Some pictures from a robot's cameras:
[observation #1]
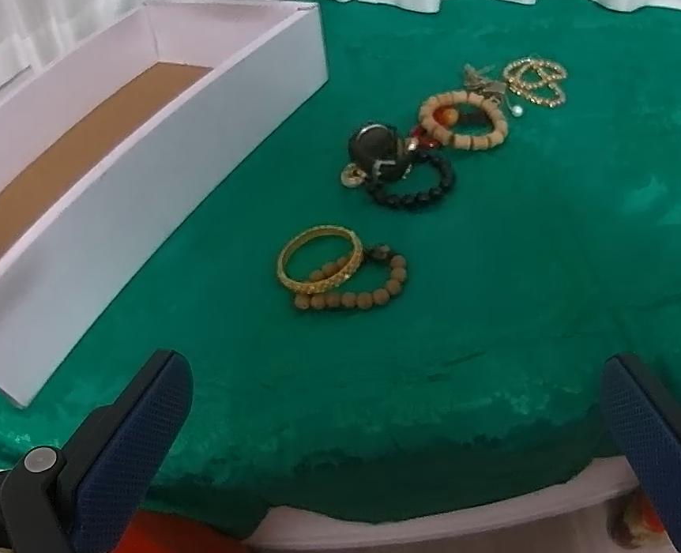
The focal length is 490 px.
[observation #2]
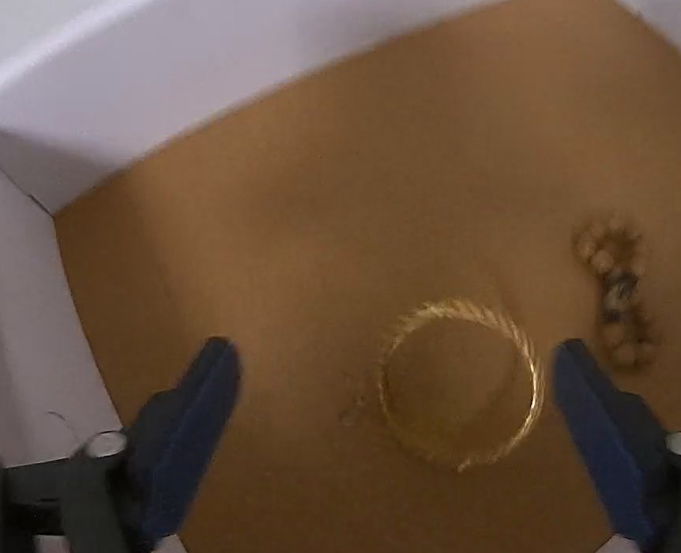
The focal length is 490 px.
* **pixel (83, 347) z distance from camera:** 21.3 centimeters.
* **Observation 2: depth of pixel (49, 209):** 24.5 centimeters.
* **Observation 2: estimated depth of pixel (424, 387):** 20.4 centimeters.
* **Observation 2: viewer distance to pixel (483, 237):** 23.0 centimeters.
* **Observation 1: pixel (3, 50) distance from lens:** 75.7 centimeters.
